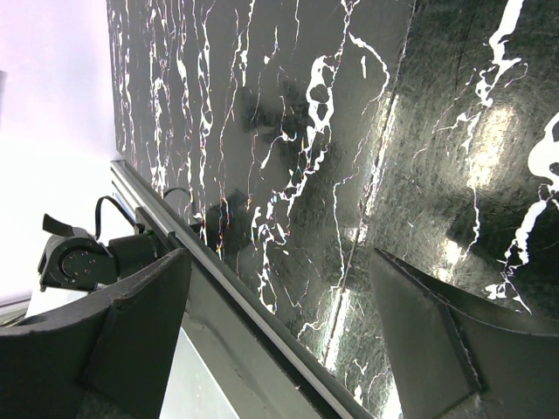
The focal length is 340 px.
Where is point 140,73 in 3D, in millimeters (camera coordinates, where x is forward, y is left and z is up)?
(473, 199, 195)

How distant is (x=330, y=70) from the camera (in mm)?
198

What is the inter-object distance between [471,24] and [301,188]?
0.131 m

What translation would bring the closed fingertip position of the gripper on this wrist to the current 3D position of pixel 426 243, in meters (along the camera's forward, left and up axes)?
(0.017, -0.072, 0.005)

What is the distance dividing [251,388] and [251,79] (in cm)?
28.7

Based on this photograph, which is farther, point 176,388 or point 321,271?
point 176,388

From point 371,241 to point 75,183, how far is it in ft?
2.247

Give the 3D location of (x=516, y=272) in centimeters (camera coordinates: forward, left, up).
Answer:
(13.6, -9.4, -2.4)

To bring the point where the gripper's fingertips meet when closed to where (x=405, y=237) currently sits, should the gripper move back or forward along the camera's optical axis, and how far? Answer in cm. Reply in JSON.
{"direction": "forward", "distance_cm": 2.6}

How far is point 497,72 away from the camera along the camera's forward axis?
131mm

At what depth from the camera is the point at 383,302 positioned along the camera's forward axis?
13.2cm

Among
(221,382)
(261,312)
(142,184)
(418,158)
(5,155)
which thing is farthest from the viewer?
(5,155)

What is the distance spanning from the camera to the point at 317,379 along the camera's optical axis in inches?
10.09

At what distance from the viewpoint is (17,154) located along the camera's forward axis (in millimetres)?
607

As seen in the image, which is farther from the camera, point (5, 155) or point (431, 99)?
point (5, 155)

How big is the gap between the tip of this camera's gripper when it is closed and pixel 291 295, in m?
0.123

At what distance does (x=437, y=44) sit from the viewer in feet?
0.483

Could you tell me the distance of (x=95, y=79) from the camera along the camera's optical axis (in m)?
0.625

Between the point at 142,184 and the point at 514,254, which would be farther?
the point at 142,184

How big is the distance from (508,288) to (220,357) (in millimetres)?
325

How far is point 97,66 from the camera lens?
0.618m

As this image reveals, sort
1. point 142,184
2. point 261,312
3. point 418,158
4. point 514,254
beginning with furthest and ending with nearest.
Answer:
point 142,184
point 261,312
point 418,158
point 514,254

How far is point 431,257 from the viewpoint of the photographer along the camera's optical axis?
165mm

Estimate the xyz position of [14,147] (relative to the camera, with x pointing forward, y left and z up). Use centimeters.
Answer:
(60.0, 47.6, 11.6)

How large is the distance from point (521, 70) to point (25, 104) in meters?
0.715

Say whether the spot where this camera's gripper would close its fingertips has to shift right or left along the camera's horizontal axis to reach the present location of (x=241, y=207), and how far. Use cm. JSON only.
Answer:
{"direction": "left", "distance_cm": 3.5}

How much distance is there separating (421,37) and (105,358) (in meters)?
0.170
